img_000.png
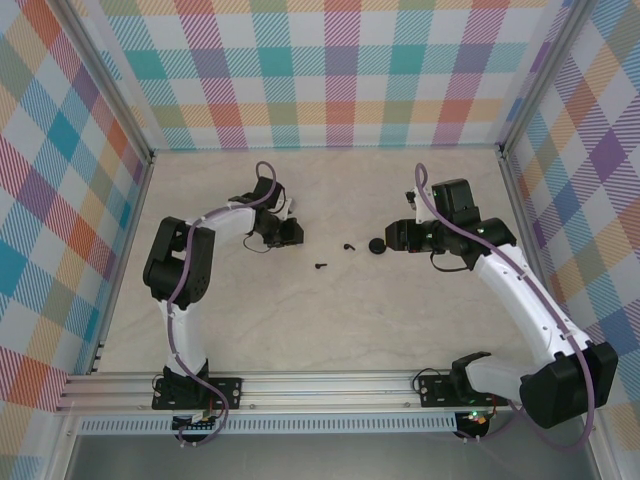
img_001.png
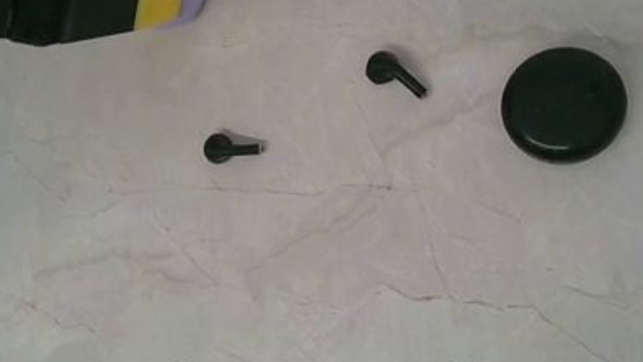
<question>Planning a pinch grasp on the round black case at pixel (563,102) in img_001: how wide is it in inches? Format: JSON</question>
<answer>{"value_in": 1.9}</answer>
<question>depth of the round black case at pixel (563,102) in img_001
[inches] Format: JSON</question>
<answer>{"value_in": 10.5}</answer>
